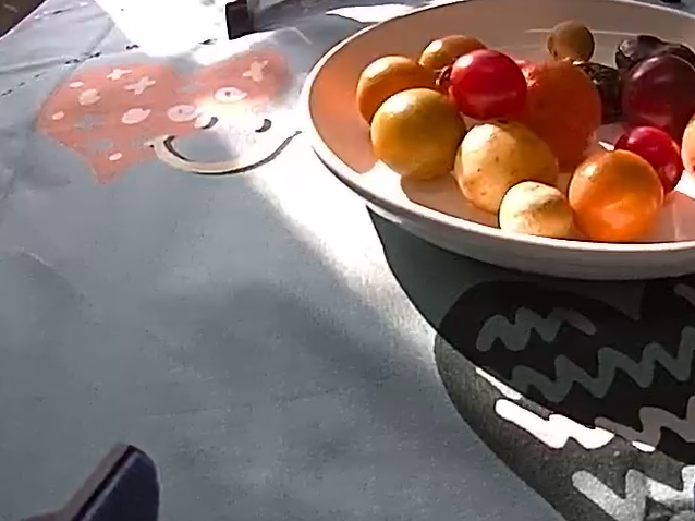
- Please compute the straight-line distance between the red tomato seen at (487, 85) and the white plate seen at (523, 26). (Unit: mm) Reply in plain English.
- Straight-line distance, the red tomato seen at (487, 85) to the white plate seen at (523, 26): 153 mm.
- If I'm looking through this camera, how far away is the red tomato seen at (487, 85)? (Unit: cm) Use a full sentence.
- The depth of the red tomato seen at (487, 85) is 25.6 cm.
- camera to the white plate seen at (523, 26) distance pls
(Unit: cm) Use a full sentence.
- The white plate seen at (523, 26) sits 38.6 cm from the camera.
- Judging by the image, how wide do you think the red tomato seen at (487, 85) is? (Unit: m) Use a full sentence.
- Edge to edge, the red tomato seen at (487, 85) spans 0.030 m.
